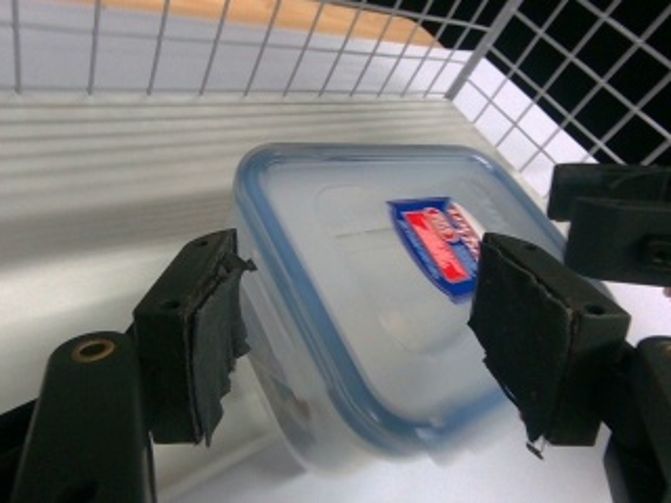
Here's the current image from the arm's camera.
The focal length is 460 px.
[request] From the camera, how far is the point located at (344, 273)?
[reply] Around 102 mm.
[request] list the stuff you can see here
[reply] lidded plastic container, black gripper fingers, wire mesh, white ridged surface
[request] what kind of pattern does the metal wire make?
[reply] a grid
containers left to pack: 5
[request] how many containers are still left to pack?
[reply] 5 containers
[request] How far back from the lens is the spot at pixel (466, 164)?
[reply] 175 mm or so.
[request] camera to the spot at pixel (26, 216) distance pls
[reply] About 141 mm.
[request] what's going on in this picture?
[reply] a robot gripper with black padded fingers is positioned around a clear plastic container with a blue-rimmed lid, near a wire grid.
